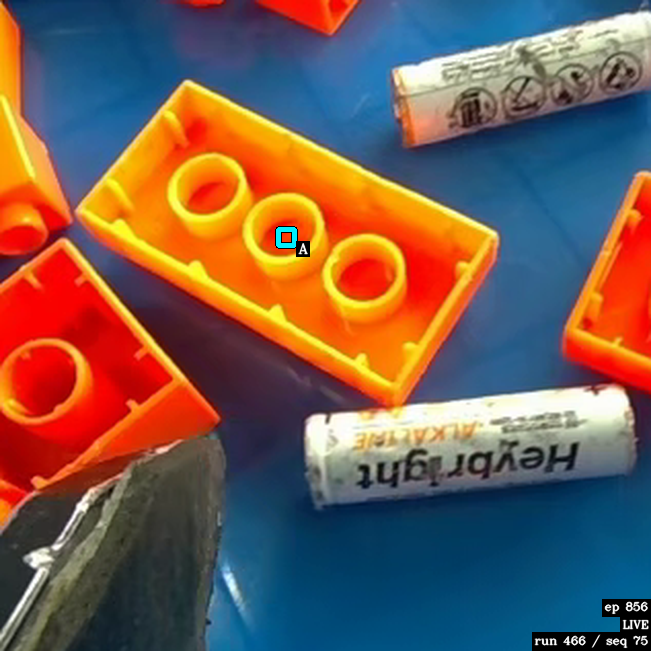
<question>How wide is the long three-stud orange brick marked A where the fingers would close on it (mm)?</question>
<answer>31</answer>
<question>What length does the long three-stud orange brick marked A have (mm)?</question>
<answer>61</answer>
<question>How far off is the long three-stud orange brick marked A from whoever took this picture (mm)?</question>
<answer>133</answer>
